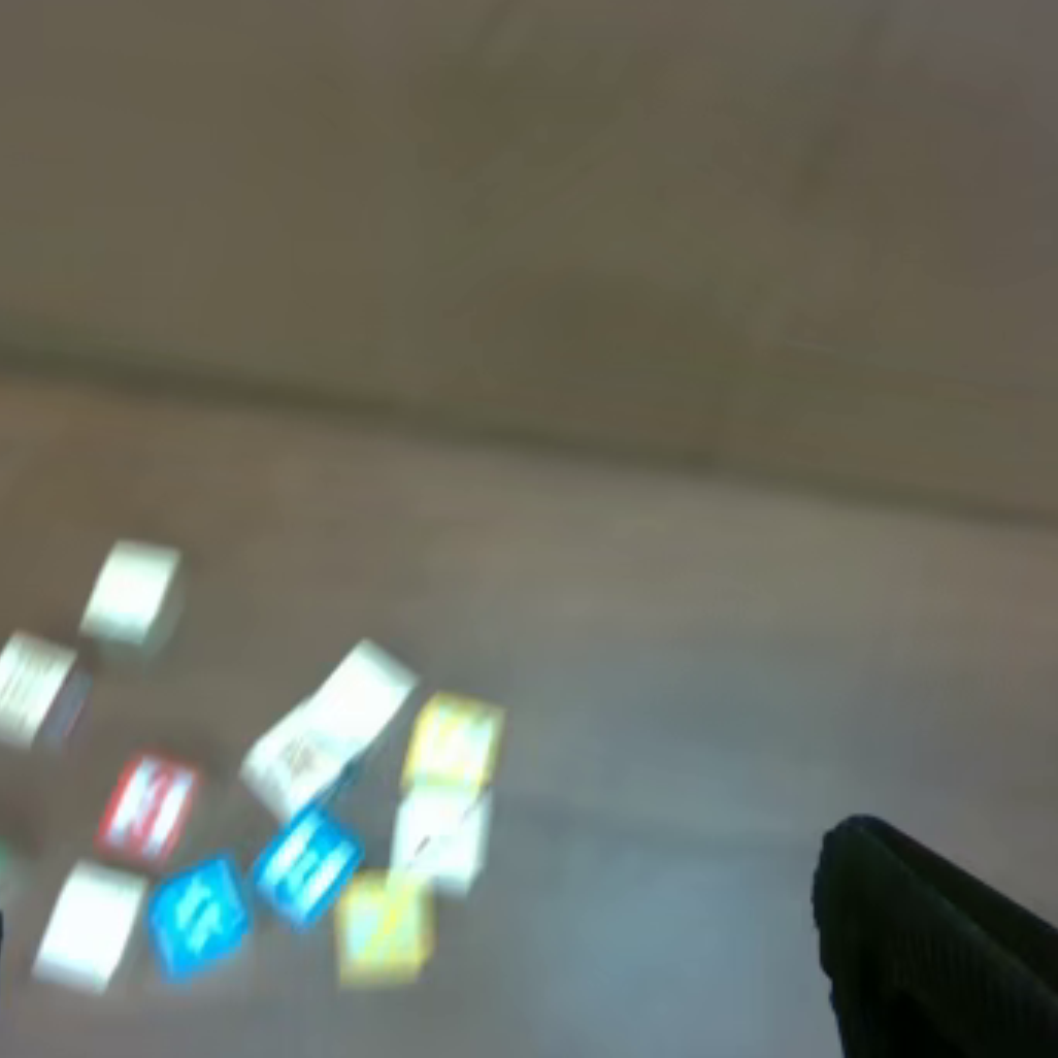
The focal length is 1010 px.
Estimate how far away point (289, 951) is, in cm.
38.2
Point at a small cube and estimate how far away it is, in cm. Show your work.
Location: (100, 904)
Opposite edges: (55, 915), (124, 941)
Apparent size = sqrt((124 - 55)^2 + (941 - 915)^2) = 74 px
Physical size: about 2.8 cm
Depth = focal length * physical size / apparent size = 1010 * 2.8 / 74 = 38.2 cm
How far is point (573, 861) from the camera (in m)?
0.39
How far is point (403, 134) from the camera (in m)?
0.33
